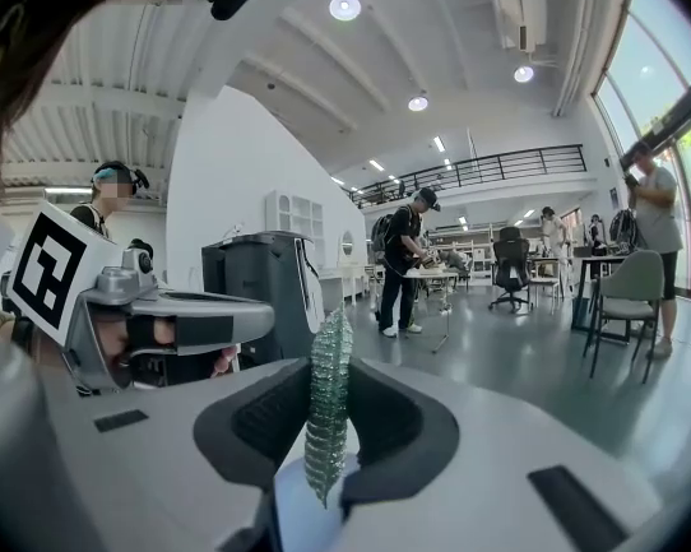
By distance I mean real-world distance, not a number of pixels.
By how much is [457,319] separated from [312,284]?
190.2cm

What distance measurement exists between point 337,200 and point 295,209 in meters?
1.313

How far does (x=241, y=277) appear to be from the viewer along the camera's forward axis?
46.40 inches

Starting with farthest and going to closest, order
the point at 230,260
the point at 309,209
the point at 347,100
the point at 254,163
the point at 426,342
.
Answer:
1. the point at 347,100
2. the point at 309,209
3. the point at 254,163
4. the point at 426,342
5. the point at 230,260

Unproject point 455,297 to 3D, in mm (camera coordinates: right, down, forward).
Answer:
(2126, 430, 3460)

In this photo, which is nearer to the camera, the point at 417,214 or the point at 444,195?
the point at 417,214

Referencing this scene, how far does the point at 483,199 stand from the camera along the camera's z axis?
415.8cm

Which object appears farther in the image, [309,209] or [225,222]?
[309,209]

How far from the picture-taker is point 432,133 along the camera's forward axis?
4.536 meters

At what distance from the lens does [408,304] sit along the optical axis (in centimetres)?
199.4

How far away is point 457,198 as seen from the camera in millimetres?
4539

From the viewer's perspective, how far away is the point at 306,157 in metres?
3.017

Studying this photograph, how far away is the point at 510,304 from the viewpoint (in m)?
2.539

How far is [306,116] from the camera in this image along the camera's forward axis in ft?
15.477

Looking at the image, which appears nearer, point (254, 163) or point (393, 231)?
point (393, 231)

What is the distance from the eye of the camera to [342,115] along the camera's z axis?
189.45 inches

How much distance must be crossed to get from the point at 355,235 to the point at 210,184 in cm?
294.0

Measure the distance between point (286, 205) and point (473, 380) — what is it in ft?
8.860

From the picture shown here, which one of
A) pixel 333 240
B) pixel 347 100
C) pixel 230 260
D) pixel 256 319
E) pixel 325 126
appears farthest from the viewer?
pixel 325 126

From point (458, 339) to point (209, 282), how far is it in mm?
2336

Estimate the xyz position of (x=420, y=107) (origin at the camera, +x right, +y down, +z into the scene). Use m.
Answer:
(1.853, -3.985, 3.537)

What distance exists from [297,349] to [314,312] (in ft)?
1.000

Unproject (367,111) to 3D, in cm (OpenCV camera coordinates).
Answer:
(76.7, -508.6, 481.9)
